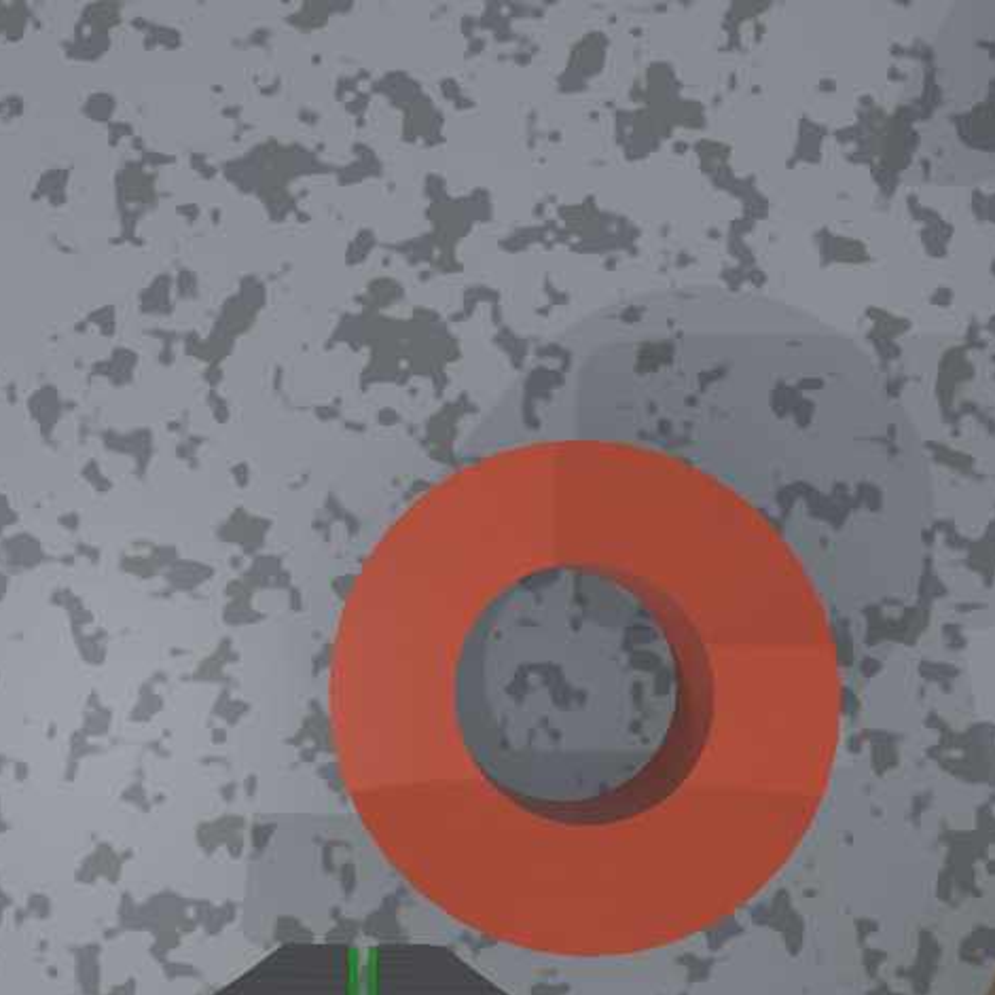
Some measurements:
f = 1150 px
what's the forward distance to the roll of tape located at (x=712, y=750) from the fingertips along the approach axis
About 2.0 in, forward only.
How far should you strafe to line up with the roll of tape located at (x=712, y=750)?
Close to 1.7 in right.
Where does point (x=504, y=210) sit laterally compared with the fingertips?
Probably 0.8 in right.
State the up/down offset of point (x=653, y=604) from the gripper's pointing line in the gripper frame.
0.3 in up.
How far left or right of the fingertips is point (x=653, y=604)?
Approximately 1.5 in right.
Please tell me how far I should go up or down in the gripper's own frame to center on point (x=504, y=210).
Offset is 2.3 in up.
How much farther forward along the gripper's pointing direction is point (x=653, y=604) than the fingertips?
About 2.7 in along the axis.
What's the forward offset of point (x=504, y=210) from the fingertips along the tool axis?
I'd say 3.7 in.
